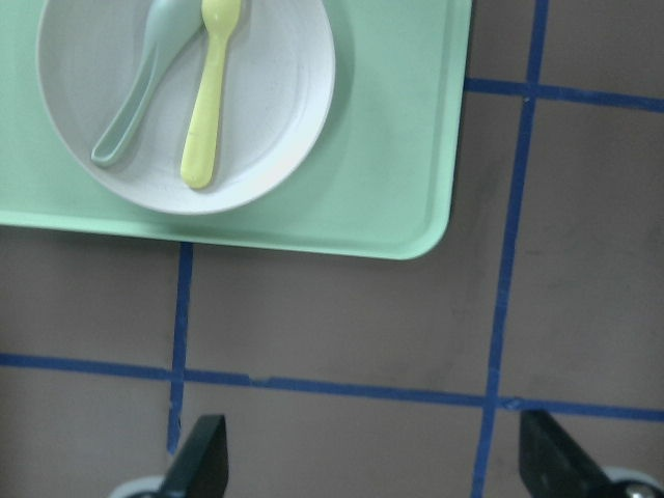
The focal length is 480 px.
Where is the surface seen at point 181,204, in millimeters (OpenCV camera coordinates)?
(-109, -33, 344)

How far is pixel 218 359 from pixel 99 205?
14.5 centimetres

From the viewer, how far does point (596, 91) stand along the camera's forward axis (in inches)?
13.96

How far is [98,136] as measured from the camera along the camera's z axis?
343 millimetres

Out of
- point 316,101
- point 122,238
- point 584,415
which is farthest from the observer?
point 584,415

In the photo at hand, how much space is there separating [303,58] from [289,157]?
0.073 m

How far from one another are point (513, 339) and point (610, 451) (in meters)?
0.129

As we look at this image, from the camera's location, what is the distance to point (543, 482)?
0.425 ft

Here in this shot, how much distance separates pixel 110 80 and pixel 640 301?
43.1 cm

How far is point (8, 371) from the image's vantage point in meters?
0.370

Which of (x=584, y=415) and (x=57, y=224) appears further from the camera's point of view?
(x=584, y=415)

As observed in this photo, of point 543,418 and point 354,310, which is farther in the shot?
point 354,310

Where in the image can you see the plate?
(281, 93)

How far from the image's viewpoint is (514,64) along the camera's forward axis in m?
0.352

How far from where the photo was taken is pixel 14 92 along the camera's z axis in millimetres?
342

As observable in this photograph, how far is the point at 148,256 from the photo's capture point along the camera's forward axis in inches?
14.27

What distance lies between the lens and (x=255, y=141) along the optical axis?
0.351 m

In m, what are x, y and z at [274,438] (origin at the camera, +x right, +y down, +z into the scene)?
(-0.047, 0.149, 0.383)
